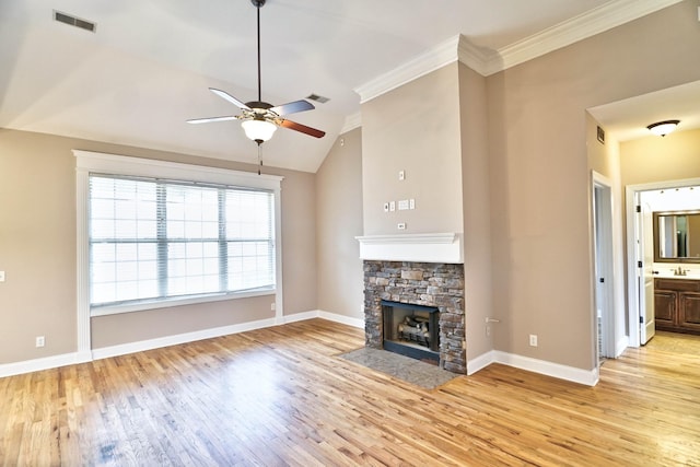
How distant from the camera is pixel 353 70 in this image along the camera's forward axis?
4.25 m

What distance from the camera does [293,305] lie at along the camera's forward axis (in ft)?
21.1

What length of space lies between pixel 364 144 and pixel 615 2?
2861mm

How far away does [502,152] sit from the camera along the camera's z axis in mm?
3957

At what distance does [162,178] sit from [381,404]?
429 cm

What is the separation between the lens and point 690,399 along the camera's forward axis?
3.00 meters

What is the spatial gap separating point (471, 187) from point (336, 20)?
2204 millimetres

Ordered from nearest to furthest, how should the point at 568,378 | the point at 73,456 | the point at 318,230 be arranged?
the point at 73,456 → the point at 568,378 → the point at 318,230

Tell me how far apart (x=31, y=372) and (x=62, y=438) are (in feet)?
6.89

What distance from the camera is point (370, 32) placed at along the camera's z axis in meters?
3.52

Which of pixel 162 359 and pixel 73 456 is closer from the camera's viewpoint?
pixel 73 456

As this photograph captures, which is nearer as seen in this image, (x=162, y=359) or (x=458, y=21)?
(x=458, y=21)

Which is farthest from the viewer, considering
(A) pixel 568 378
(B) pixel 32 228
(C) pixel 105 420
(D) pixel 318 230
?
(D) pixel 318 230

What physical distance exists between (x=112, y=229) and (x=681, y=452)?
6.12 metres

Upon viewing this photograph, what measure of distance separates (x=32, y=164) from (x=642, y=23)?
21.7 feet

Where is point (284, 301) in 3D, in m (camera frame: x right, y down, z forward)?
(-1.20, 1.25, 6.30)

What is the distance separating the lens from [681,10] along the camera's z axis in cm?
286

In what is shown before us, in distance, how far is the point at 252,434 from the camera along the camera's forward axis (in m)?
2.64

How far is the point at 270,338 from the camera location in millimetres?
5309

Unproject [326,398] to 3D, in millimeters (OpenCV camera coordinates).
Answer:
(-220, 1548, 3209)

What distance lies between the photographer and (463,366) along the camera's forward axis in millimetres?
3664

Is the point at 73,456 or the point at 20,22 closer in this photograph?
the point at 73,456

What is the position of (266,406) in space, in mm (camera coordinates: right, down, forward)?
(-756, 1562, 3094)
